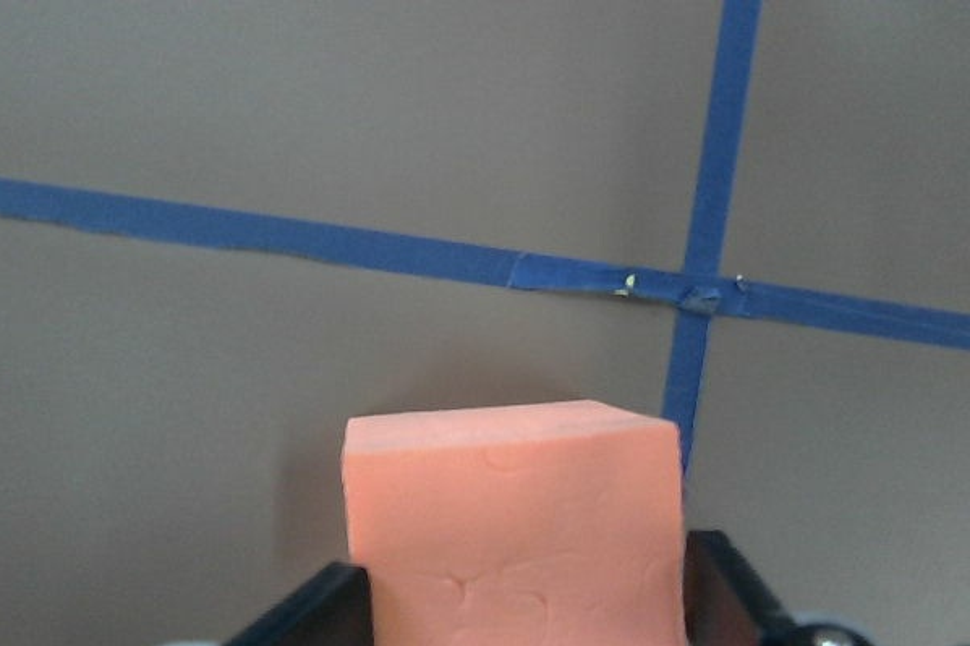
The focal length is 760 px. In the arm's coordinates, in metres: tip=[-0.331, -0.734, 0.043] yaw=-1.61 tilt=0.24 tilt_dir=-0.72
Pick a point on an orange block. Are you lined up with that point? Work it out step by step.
Orange block: pixel (517, 583)
Going straight down, the gripper lands at: (519, 569)
Offset right in the picture ≈ -0.003 m
Offset up in the picture ≈ 0.003 m
Picture right, in the arm's axes = (cos(yaw), sin(yaw)) = (cos(-1.61), sin(-1.61)) = (-0.039, -0.999)
Picture up, in the arm's axes = (-sin(yaw), cos(yaw)) = (0.999, -0.039)
Move = offset right · picture right + offset up · picture up = -0.003 · (-0.039, -0.999) + 0.003 · (0.999, -0.039) = (0.003, 0.003) m
Target = tip + move = (-0.331, -0.734) + (0.003, 0.003) = (-0.328, -0.731) m
Length of the move = √(0.003² + 0.003²) = 0.004 m
Lined up (within 0.02 m)? 0.004 < 0.02, so yes
